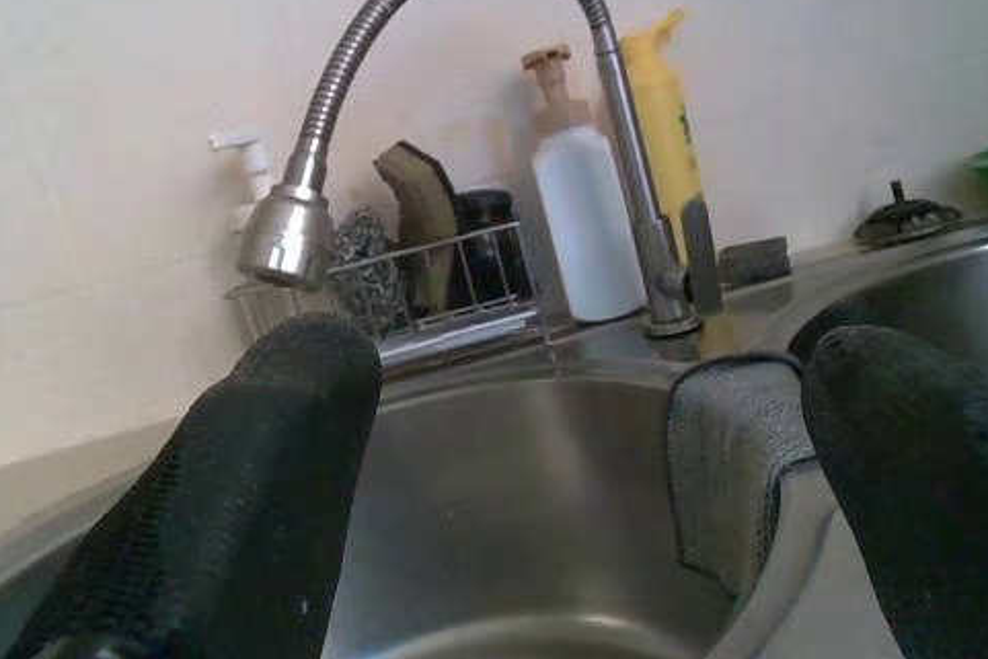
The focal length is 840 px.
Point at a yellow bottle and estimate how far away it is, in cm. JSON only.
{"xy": [656, 87], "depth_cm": 58.5}
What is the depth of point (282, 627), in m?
0.069
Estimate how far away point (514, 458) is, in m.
0.526
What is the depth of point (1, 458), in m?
0.616
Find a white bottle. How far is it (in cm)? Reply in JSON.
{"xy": [580, 185], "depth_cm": 57.3}
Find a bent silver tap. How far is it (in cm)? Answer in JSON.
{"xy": [286, 235], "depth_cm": 36.6}
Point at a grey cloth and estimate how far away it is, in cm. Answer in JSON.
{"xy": [734, 432], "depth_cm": 36.3}
